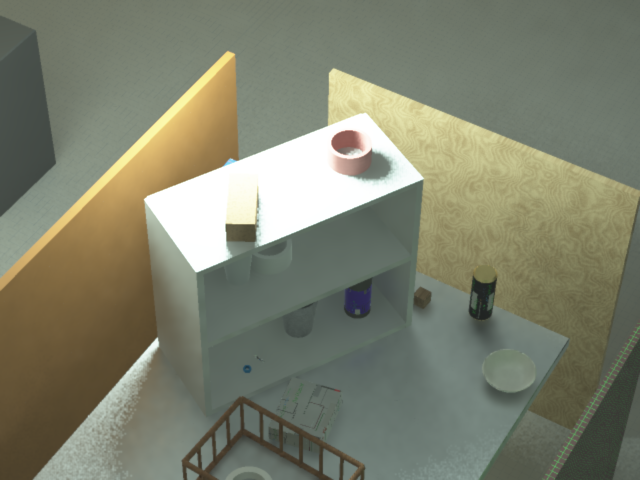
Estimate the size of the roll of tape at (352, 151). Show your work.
Actual size ~ 8.8 cm
Edges: (327, 151), (371, 151)
Apparent size = 371 - 327 = 44 px
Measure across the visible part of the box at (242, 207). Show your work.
Actual size ~ 6.0 cm
Edges: (226, 206), (257, 208)
Apparent size = sqrt((257 - 226)**2 + (208 - 206)**2) = 31 px
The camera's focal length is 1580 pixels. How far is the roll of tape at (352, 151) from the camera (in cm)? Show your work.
Distance from the camera = focal length * actual size / apparent size = 1580 * 8.8 / 44 = 316.0 cm
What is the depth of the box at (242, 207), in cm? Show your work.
Distance from the camera = focal length * actual size / apparent size = 1580 * 6.0 / 31 = 305.8 cm
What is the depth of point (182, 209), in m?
3.111
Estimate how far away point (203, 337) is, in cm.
314.2
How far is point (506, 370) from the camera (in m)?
3.419
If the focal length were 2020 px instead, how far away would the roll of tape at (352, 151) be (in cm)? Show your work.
Distance from the camera = focal length * actual size / apparent size = 2020 * 8.8 / 44 = 404.0 cm
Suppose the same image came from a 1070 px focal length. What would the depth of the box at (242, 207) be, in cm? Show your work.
Distance from the camera = focal length * actual size / apparent size = 1070 * 6.0 / 31 = 207.1 cm
